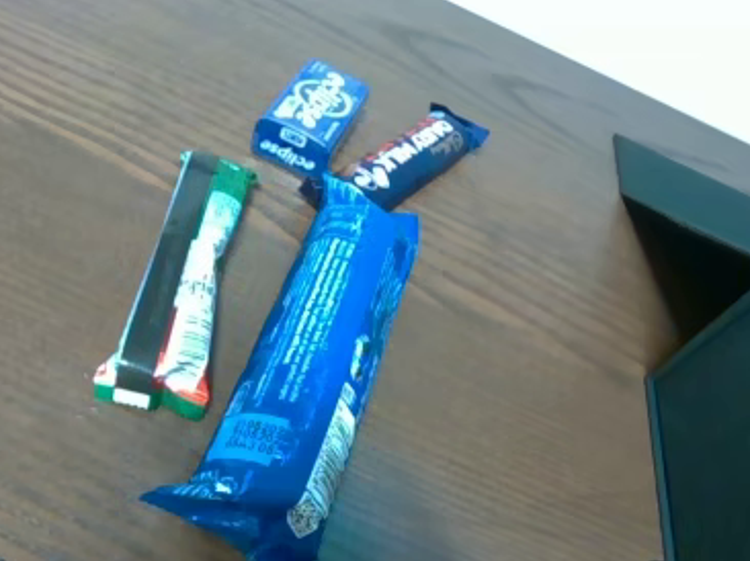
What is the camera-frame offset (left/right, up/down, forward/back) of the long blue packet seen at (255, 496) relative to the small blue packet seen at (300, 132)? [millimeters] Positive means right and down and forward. [-9, 151, -139]
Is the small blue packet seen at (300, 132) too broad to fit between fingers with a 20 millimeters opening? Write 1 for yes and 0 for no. 1
